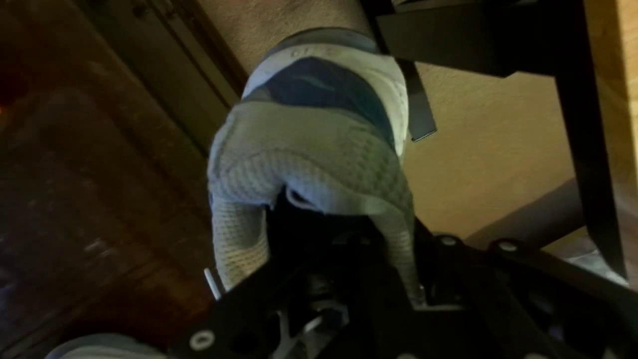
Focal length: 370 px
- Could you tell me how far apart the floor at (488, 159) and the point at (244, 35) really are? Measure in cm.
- 86.7 cm
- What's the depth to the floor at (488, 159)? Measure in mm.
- 1232 mm
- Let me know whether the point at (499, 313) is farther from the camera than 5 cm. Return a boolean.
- True
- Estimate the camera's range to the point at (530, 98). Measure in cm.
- 116.8 cm
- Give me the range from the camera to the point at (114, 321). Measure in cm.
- 34.4 cm
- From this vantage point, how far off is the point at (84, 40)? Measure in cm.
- 24.5 cm
